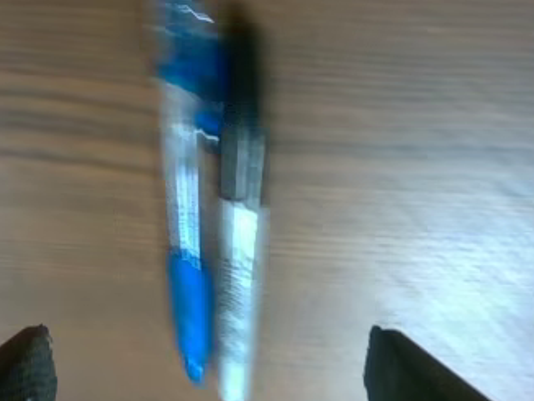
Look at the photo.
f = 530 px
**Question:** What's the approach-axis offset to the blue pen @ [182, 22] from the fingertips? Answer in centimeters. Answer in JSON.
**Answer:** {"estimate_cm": 8.0}

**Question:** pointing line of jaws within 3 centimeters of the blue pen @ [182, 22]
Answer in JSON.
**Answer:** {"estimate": false}

